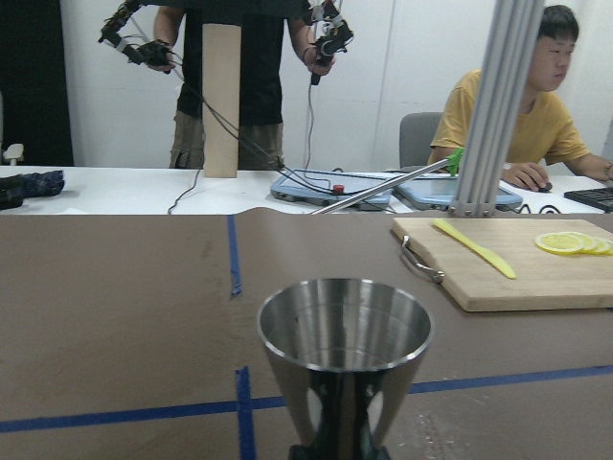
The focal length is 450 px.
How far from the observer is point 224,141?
4.001 ft

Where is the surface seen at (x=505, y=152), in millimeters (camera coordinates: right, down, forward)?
(309, -124, 695)

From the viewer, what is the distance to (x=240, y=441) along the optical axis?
285mm

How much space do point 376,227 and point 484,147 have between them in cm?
20.9

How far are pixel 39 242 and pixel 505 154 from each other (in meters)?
0.667

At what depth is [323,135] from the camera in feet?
8.479

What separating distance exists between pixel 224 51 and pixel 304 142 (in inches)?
57.12

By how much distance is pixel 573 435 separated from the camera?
1.004 feet

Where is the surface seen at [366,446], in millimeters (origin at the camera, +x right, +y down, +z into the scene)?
(24, 87, 181)

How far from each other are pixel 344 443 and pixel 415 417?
15.4cm

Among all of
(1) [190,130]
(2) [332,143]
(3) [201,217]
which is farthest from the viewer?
(2) [332,143]

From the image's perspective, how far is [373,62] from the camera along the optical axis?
249.0 centimetres

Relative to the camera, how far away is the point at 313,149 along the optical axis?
260.5cm

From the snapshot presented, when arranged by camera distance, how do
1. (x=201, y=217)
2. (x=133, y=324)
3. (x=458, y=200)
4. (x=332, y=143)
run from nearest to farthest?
(x=133, y=324) < (x=201, y=217) < (x=458, y=200) < (x=332, y=143)

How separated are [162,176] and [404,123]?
137.3 cm

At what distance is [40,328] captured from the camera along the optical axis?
15.00 inches

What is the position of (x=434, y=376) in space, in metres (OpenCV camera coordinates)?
(0.102, 0.115, 0.357)

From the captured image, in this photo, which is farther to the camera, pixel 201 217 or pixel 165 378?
pixel 201 217

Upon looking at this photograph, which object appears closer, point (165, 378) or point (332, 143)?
point (165, 378)

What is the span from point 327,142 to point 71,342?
2.344 m

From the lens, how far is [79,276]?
469 millimetres

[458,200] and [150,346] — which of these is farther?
[458,200]

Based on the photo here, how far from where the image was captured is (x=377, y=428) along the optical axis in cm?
18.0
